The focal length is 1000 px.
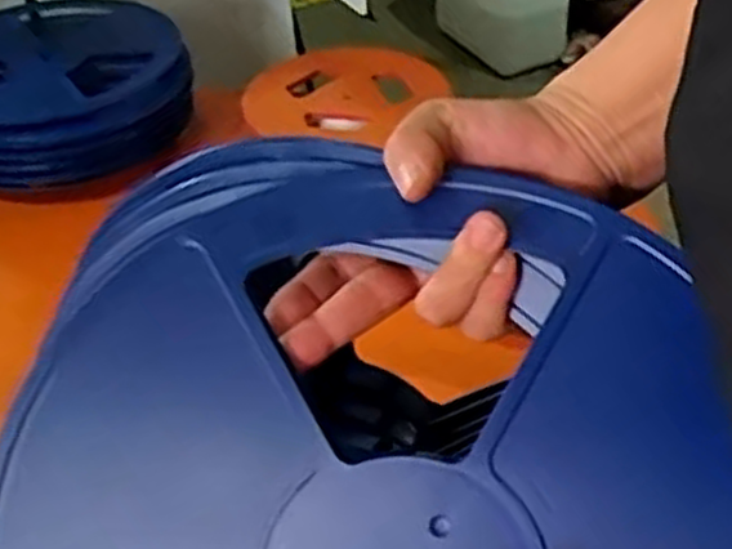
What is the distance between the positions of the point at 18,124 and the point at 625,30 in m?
0.862

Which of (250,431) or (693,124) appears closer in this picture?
(693,124)

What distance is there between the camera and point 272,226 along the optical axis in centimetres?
40.3

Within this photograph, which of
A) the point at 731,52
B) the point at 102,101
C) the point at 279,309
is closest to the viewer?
the point at 731,52

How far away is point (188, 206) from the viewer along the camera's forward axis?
0.441 m

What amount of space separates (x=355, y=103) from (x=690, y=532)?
1.019 m

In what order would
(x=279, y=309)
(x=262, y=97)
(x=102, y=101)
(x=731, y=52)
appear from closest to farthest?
1. (x=731, y=52)
2. (x=279, y=309)
3. (x=102, y=101)
4. (x=262, y=97)

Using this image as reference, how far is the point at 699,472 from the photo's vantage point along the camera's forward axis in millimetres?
355

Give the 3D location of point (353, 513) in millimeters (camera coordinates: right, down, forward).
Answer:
(-4, 89, 370)

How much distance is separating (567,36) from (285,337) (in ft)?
6.565

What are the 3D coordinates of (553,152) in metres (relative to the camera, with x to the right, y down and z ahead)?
(0.078, -0.050, 0.411)

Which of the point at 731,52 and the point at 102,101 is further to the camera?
the point at 102,101

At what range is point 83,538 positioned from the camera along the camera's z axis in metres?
0.386

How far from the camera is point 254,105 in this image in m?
1.304

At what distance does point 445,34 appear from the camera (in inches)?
91.37

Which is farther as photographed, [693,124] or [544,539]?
[544,539]

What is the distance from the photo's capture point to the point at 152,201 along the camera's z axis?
1.493 feet

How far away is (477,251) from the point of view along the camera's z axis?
383mm

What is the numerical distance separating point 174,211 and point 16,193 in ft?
2.590

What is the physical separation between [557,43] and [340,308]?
1.980 metres

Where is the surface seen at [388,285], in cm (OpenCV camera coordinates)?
(1.0, 0.5, 41.0)

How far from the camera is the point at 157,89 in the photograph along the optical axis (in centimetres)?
121.8

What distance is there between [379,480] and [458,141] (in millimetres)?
141
